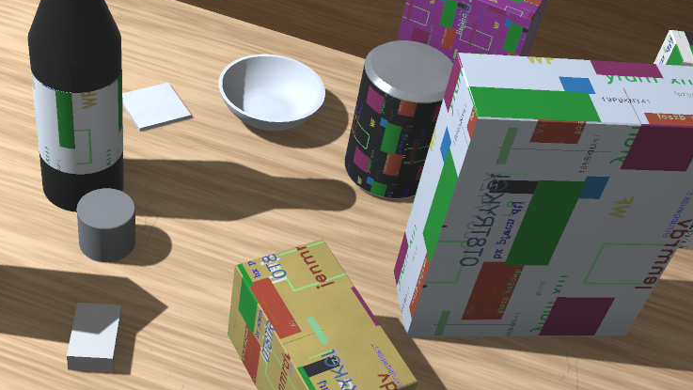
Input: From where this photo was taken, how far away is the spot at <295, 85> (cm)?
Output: The spot at <295, 85> sits about 84.3cm away.
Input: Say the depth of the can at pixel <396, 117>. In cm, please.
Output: Its depth is about 71.4cm.
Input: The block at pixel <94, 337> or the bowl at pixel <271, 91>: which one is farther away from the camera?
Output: It would be the bowl.
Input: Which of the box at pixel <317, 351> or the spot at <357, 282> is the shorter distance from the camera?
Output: The box at pixel <317, 351>, it seems.
